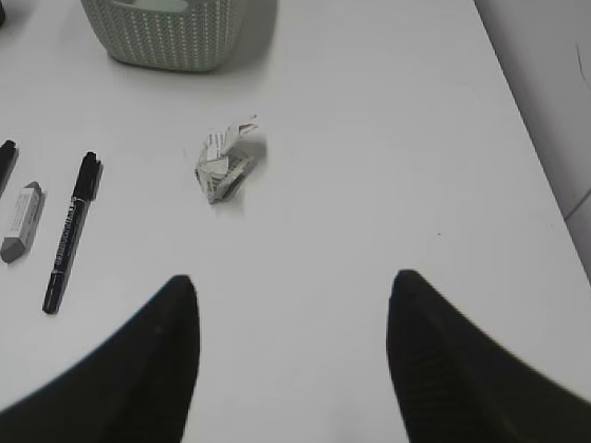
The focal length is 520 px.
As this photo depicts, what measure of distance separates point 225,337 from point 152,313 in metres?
0.263

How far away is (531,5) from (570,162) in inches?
7.21

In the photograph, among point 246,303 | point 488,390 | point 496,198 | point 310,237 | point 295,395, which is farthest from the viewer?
point 496,198

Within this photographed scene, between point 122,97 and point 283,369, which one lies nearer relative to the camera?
point 283,369

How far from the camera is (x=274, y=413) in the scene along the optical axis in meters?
0.328

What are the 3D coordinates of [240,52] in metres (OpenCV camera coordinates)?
(-0.056, -0.173, 0.529)

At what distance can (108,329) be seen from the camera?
350mm

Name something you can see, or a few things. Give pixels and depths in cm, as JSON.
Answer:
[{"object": "basket", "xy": [164, 18], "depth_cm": 44.1}, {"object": "waste paper", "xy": [223, 163], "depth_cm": 42.7}]

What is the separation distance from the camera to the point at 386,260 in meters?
0.398

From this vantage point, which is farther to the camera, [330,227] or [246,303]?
[330,227]

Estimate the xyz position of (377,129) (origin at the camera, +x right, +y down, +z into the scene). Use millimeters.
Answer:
(77, -86, 480)

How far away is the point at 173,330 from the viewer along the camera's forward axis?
9.6 centimetres

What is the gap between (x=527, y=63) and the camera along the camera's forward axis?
530mm

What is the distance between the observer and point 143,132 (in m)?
0.453

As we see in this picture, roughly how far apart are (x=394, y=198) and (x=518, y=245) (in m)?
0.105

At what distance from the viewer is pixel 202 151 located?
44.2 centimetres

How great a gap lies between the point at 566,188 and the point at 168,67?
38.2 cm

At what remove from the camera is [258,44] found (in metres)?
0.538
